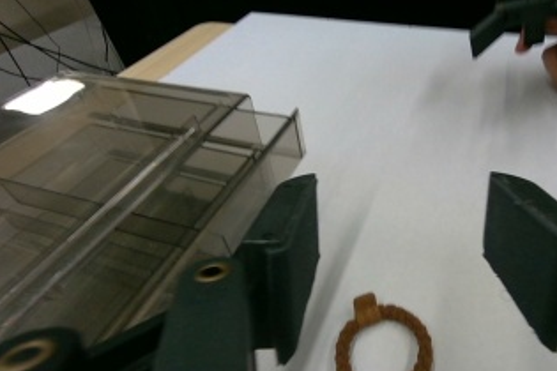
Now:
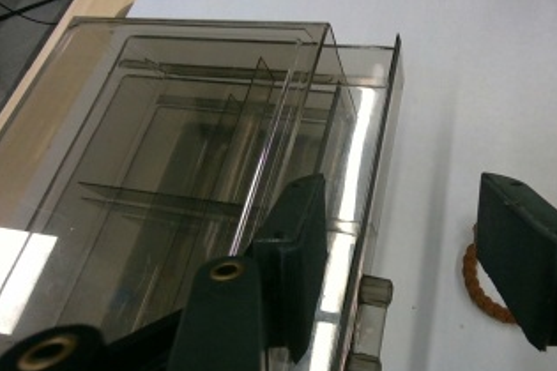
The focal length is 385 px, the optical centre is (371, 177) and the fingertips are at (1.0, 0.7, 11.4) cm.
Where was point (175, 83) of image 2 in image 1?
[122, 134]
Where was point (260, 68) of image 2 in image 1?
[187, 125]
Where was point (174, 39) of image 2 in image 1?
[134, 94]
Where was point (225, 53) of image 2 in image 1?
[167, 110]
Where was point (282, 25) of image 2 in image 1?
[212, 92]
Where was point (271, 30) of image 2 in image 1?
[203, 95]
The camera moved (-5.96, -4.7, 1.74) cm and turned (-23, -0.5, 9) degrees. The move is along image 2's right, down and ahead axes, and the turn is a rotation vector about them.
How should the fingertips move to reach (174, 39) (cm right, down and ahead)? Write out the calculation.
In image 1: (134, 94)
Lens distortion: small
Corrected for the turn = (134, 94) rotated by (23, 0.5, -9) degrees = (74, -43)
Shift in x = 74 - 174 = -100 px
Pixels from centre = 74 - 371 = -297 px
Depth = (focal length * move right - pixels from centre * move ahead) / shift = (385 * (-5.96) - (-297) * 1.74) / (-100) = (-2294.6 - (-516.78)) / (-100) = -1777.82 / (-100) = 17.8 cm
Right of the camera = (x - centre x) * depth / focal length = (174 - 371) * 17.8 / 385 = -9.1 cm
Down from the camera = (y - centre y) * depth / focal length = (39 - 177) * 17.8 / 385 = -6.4 cm
From the fingertips = (right, down, depth) - fingertips = (-9.1, -6.4, 17.8) - (1.0, 0.7, 11.4) = (-10.1, -7.1, 6.4) cm
Would the fingertips close on that exact spot? no
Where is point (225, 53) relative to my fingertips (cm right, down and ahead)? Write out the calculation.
In image 1: (167, 110)
Lens distortion: small
Corrected for the turn = (167, 110) rotated by (23, 0.5, -9) degrees = (119, -29)
Shift in x = 119 - 225 = -106 px
Pixels from centre = 119 - 371 = -252 px
Depth = (focal length * move right - pixels from centre * move ahead) / shift = (385 * (-5.96) - (-252) * 1.74) / (-106) = (-2294.6 - (-438.48)) / (-106) = -1856.12 / (-106) = 17.5 cm
Right of the camera = (x - centre x) * depth / focal length = (225 - 371) * 17.5 / 385 = -6.6 cm
Down from the camera = (y - centre y) * depth / focal length = (53 - 177) * 17.5 / 385 = -5.6 cm
From the fingertips = (right, down, depth) - fingertips = (-6.6, -5.6, 17.5) - (1.0, 0.7, 11.4) = (-7.6, -6.3, 6.1) cm
Would the fingertips close on that exact spot? no
